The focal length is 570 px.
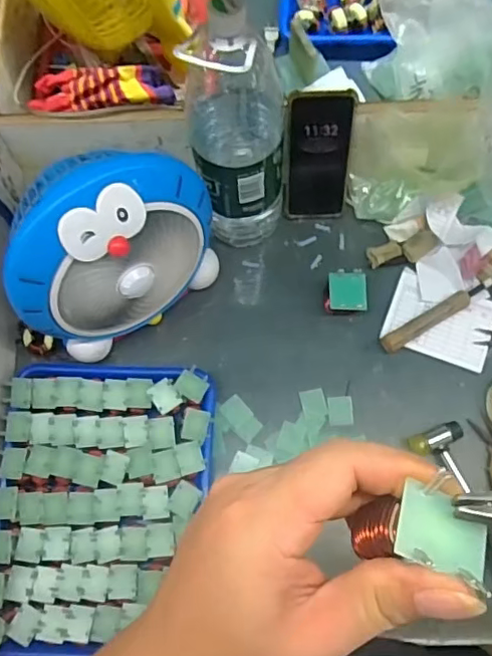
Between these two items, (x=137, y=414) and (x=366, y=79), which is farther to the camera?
(x=366, y=79)

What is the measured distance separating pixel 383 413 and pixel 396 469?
0.525 meters

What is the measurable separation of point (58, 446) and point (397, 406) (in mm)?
414

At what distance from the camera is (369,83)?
2.901ft

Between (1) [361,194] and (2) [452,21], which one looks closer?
(2) [452,21]

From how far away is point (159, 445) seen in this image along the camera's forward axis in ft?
2.154

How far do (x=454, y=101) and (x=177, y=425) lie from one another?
0.479 meters

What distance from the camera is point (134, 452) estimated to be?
2.156 ft

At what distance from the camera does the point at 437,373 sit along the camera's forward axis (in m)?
0.719

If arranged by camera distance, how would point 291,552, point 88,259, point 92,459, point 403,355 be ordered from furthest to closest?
1. point 403,355
2. point 92,459
3. point 88,259
4. point 291,552

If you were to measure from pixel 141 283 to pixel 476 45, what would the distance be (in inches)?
18.80

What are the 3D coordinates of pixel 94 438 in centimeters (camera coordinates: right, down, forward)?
(-17.8, 13.0, 66.6)

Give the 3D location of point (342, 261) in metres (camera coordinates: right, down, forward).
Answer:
(0.131, -0.089, 0.785)

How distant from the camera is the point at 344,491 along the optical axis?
0.655ft

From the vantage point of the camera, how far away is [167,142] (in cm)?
74.7

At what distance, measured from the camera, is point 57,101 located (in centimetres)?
76.4

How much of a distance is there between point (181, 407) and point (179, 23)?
0.497m

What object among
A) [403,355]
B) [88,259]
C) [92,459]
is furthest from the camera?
[403,355]

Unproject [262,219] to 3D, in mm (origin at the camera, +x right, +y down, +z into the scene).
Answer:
(23, -147, 797)

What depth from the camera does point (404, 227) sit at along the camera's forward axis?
75.9 centimetres

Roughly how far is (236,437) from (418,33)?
1.749 ft

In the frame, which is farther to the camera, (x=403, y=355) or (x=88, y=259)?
(x=403, y=355)

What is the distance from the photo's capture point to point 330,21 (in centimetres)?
87.9
